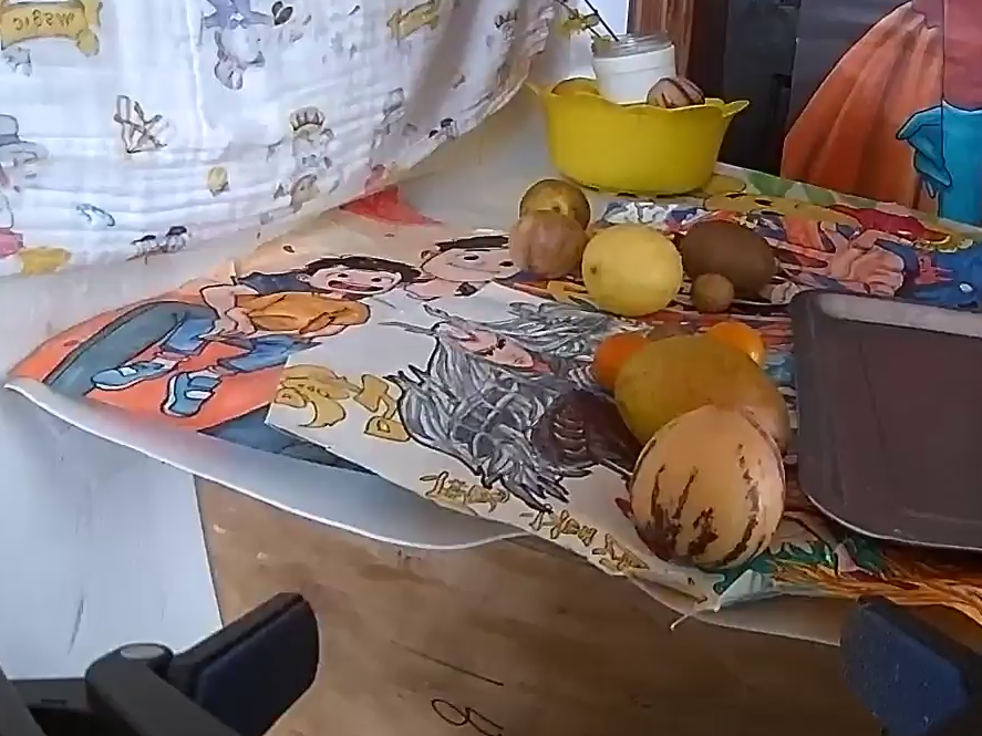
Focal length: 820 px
If a second camera were placed far out along the first camera's view direction, facing back at it, which object would it see as closer, the tan striped melon-like fruit at x=711, y=486 or the kiwi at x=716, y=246?
the kiwi
When rendering a z-buffer whose values increase with distance from the camera, which has the smaller value, the tan striped melon-like fruit at x=711, y=486 or the kiwi?
the tan striped melon-like fruit
